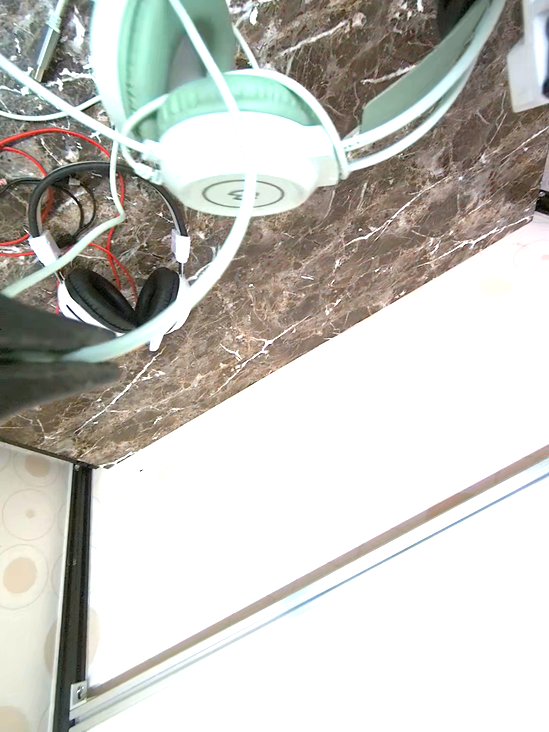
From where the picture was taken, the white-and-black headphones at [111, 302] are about 42.2 centimetres away.
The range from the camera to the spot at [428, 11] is 35.6 centimetres.
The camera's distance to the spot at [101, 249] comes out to 42.7 centimetres.
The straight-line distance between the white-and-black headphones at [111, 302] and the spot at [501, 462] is 59.2 centimetres.
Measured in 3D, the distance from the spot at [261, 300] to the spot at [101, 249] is 25.6 centimetres.
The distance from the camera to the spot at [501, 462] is 47.9 centimetres.
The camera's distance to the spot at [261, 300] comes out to 57.8 centimetres.
